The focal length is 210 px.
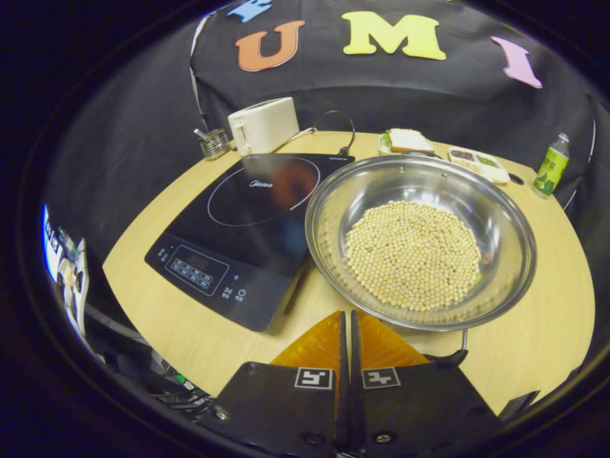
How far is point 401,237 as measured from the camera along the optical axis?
239mm

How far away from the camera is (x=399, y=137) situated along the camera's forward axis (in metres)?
0.45

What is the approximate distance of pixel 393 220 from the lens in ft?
0.85

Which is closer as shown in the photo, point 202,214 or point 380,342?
point 380,342

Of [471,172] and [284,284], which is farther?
[471,172]

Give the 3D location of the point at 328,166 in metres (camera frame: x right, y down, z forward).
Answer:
(0.038, -0.121, 0.335)

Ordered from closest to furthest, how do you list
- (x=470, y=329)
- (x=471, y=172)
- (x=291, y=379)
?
(x=291, y=379), (x=470, y=329), (x=471, y=172)

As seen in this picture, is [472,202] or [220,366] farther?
[472,202]

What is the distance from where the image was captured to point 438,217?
0.807ft

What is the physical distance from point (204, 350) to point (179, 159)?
104.9cm

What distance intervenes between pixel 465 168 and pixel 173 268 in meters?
0.46

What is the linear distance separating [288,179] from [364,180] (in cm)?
12.2

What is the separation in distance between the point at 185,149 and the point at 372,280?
1.07 meters

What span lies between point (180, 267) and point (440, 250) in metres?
0.34

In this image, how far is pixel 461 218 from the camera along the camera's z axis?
0.23 meters

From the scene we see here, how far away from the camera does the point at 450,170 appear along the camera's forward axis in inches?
9.78

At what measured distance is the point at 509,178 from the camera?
0.31 m

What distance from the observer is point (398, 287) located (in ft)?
0.64

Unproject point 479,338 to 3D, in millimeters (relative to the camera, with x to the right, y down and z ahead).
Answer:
(181, 139, 128)

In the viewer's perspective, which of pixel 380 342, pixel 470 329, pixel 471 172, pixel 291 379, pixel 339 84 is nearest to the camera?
pixel 291 379

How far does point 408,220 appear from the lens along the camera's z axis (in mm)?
255

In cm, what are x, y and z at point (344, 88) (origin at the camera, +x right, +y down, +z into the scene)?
(10.8, -57.6, 55.8)

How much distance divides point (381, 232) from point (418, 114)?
607 mm
